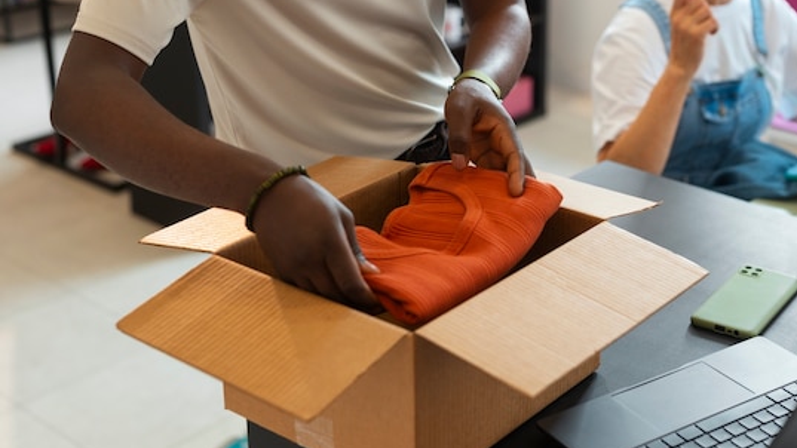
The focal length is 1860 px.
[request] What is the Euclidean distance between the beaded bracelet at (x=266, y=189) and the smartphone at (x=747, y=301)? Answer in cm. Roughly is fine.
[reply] 66 cm
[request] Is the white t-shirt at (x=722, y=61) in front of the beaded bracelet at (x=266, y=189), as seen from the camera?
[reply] no
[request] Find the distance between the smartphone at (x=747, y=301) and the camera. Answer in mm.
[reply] 2265 mm
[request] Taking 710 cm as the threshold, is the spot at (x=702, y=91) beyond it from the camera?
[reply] no
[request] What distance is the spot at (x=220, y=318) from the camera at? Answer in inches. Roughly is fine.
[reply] 74 in
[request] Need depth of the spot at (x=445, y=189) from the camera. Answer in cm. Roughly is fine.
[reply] 209 cm
